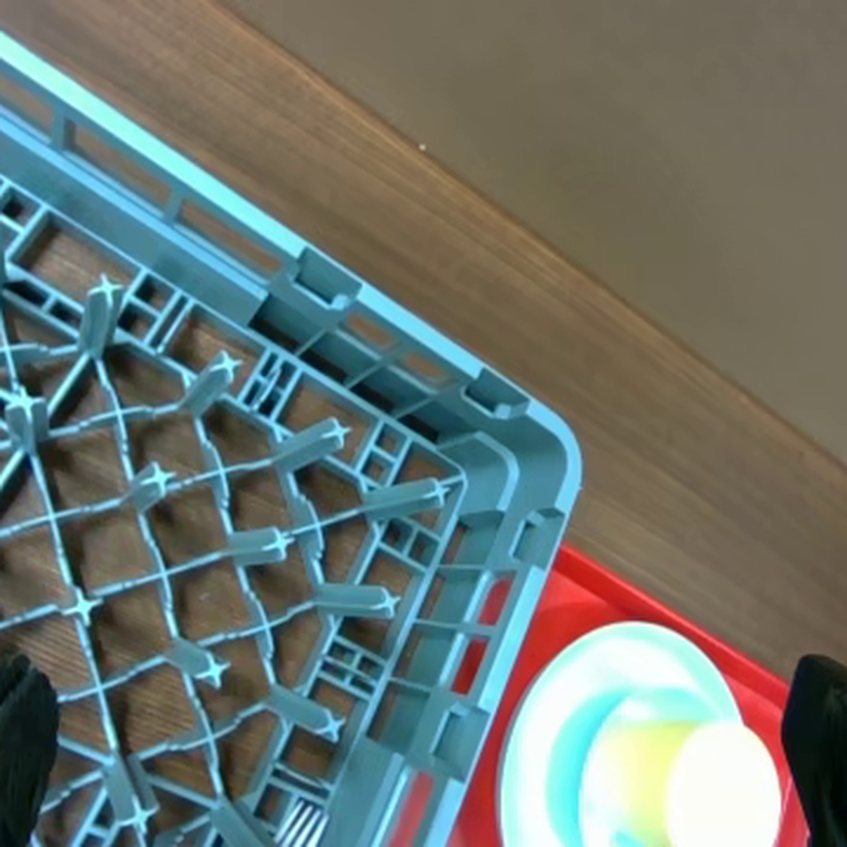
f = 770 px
> Which direction along each gripper axis, and how far, to get the fingertips on the yellow cup?
Right by 0.124 m, down by 0.239 m and forward by 0.181 m.
